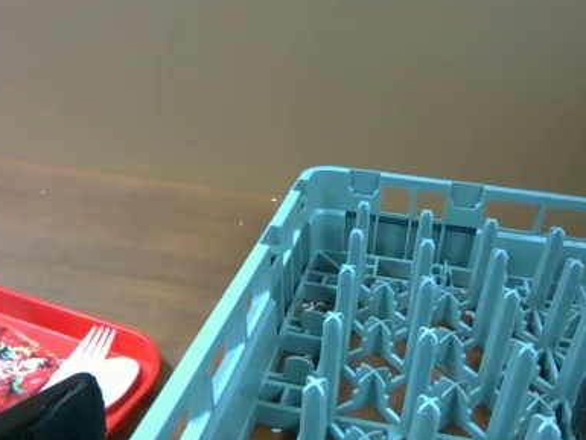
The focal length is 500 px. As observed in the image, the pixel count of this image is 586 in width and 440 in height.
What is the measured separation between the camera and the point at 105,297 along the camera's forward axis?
0.446 m

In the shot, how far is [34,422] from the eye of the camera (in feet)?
0.255

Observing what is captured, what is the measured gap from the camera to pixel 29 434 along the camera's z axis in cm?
7.6

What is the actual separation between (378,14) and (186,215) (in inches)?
12.47

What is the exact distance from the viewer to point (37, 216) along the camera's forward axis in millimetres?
583

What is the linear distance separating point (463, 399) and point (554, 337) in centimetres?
10.8

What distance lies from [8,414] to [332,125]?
548mm

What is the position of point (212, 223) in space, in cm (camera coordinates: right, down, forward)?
(-9.1, 0.3, 58.0)

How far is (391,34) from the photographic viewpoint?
537 mm

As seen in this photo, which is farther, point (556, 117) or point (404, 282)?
point (556, 117)

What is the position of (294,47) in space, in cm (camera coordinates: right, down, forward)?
(0.3, -19.9, 57.2)

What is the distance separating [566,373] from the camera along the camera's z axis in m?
0.325

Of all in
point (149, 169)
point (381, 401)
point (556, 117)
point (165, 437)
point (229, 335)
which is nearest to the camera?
point (165, 437)

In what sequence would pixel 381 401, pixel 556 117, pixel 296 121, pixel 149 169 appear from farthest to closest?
pixel 149 169
pixel 296 121
pixel 556 117
pixel 381 401

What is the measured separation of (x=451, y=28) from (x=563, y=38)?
118 mm

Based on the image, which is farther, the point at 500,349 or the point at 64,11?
the point at 64,11

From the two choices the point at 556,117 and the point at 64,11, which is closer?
the point at 556,117

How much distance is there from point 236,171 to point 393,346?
36.2cm

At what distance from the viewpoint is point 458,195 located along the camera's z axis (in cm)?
44.1

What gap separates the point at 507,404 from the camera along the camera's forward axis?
28.4 cm

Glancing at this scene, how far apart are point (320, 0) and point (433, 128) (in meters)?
0.192

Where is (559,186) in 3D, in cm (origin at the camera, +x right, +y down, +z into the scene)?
(31.7, -4.0, 55.8)

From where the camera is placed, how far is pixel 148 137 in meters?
0.672
